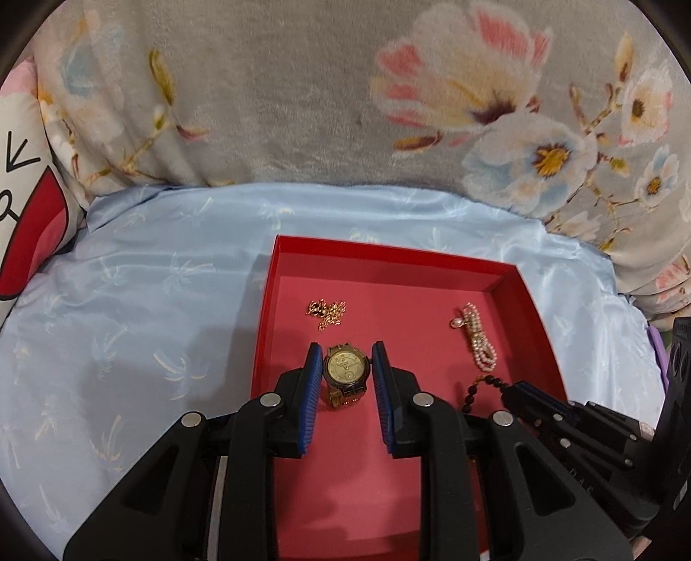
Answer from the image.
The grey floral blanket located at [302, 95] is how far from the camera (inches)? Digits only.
8.4
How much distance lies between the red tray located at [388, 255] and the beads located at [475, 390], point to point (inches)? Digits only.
5.5
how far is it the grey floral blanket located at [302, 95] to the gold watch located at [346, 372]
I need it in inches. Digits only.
9.8
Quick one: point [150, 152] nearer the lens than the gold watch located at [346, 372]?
no
